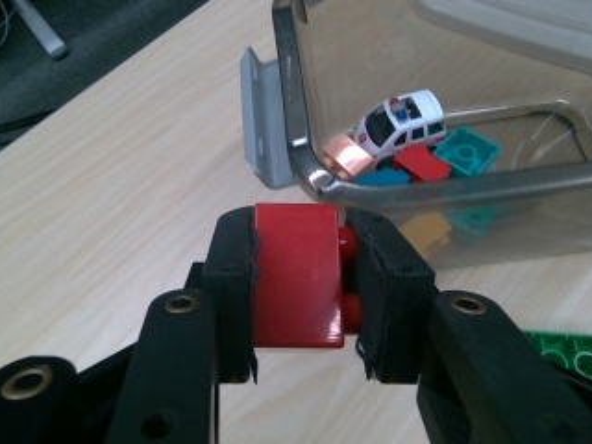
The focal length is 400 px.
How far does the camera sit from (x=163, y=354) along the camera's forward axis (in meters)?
0.058

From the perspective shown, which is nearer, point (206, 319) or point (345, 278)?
point (206, 319)

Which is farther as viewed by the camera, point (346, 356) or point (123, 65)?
point (123, 65)

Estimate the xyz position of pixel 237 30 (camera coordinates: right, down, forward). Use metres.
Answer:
(-0.061, -0.199, 0.413)

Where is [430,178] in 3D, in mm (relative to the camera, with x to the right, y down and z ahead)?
(86, -28, 266)

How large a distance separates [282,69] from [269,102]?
0.91 inches

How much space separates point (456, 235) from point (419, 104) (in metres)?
0.115

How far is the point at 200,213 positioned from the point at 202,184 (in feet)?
0.092

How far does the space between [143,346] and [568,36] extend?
0.413 meters

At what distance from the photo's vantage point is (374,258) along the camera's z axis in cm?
8.7

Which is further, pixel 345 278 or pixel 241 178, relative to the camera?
pixel 241 178

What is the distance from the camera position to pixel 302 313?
9.1cm

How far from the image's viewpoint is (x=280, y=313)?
0.091 metres

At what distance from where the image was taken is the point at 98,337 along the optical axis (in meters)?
0.273

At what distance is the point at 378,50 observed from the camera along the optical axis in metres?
0.373

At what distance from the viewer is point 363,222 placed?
10.3cm

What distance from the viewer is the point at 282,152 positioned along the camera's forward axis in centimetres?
20.0
